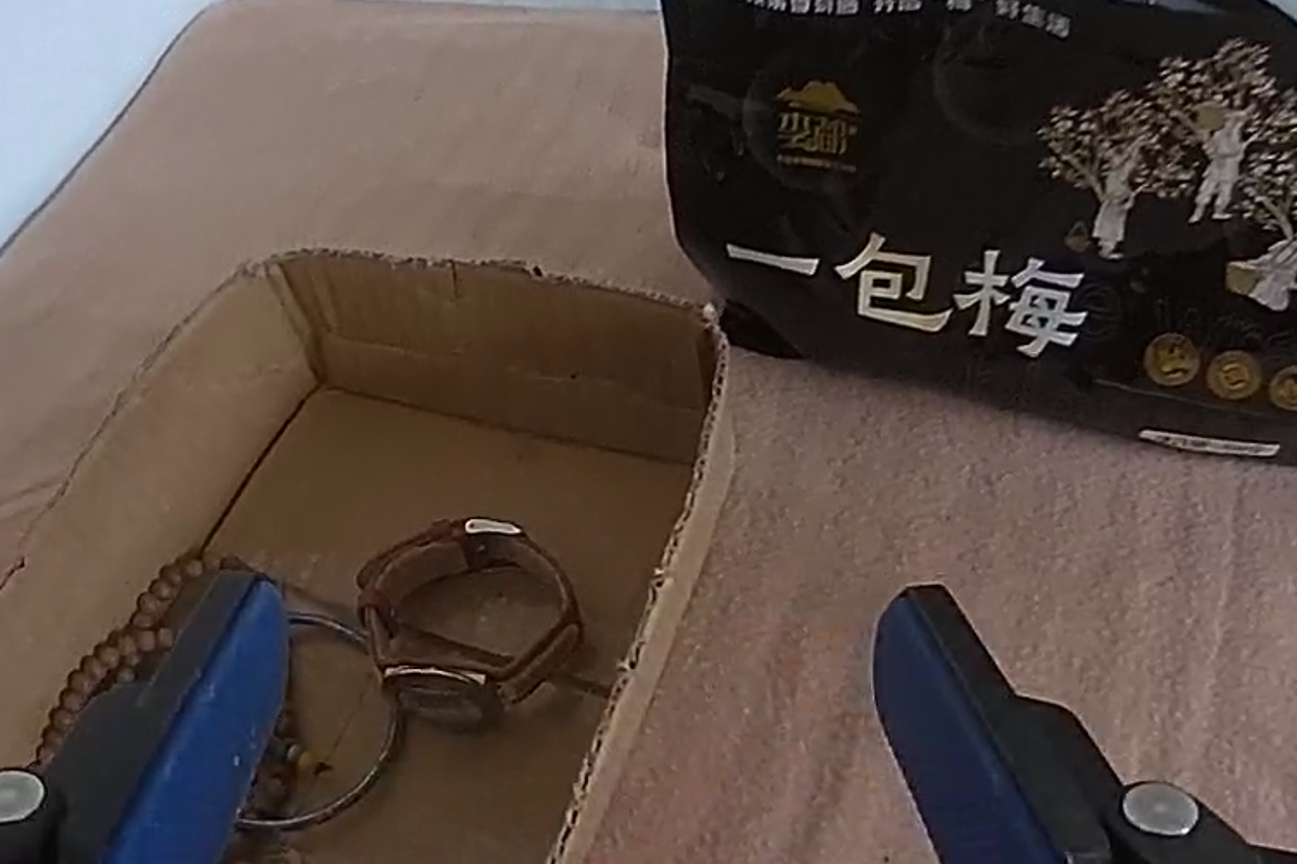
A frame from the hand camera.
Scanned at equal distance, which of the black snack bag at pixel column 1178, row 226 or the brown-strap watch would fill more pixels of a time-of-flight sensor's image?

The black snack bag.

In a largest-first ranking, would it be wrong to place the brown-strap watch behind the black snack bag at pixel column 1178, row 226?

No.

